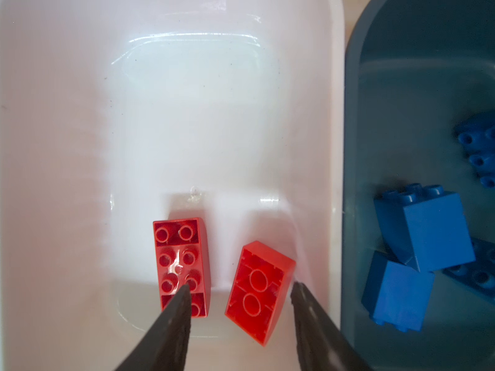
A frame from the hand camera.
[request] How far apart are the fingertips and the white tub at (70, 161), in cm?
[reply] approx. 13.0 cm
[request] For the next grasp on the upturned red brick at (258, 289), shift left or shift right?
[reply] right
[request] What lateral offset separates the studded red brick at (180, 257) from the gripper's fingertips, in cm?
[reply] left by 3.9 cm
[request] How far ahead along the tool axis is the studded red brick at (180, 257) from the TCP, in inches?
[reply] approx. 1.6 in
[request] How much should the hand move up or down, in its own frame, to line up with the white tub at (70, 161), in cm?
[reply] up by 3.6 cm
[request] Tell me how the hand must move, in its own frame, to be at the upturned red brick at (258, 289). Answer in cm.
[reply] right by 1.2 cm; down by 3.3 cm; forward by 2.7 cm
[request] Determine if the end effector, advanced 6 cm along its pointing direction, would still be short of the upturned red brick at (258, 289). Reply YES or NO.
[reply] NO
